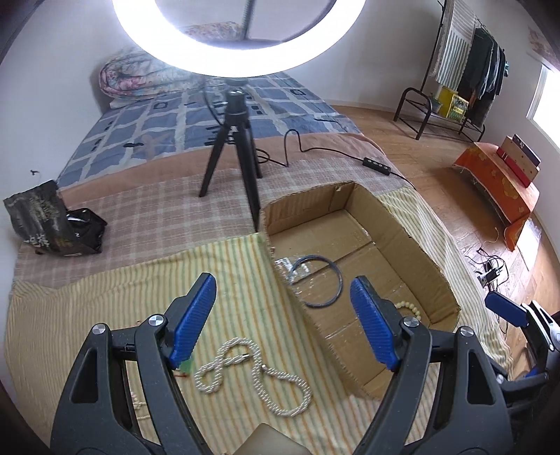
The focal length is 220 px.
Prompt: Say how much deeper the yellow striped cloth located at (104, 300) sits than point (190, 385).
A. 3.8 cm
B. 8.0 cm
Response: A. 3.8 cm

Prompt: What's the camera's distance to point (303, 95)?
A. 47.2 cm
B. 81.5 cm
Response: B. 81.5 cm

Prompt: does point (341, 349) exceed 30 cm in distance from the camera
A. Yes
B. No
Response: B. No

Prompt: Point (399, 78) and point (292, 351): which one is nearer to the camera?
A. point (399, 78)
B. point (292, 351)
Response: B. point (292, 351)

Prompt: How far off is point (111, 163) from whoever took this picture?
A. 77.0 cm
B. 42.0 cm
Response: B. 42.0 cm

Prompt: Give me the direct distance from the yellow striped cloth located at (104, 300) to point (399, 78).
A. 469.6 cm
B. 332.1 cm
C. 234.9 cm
Response: C. 234.9 cm

Prompt: Camera-to-point (371, 82) range?
A. 149.3 cm
B. 60.6 cm
C. 234.4 cm
D. 95.1 cm
Response: A. 149.3 cm

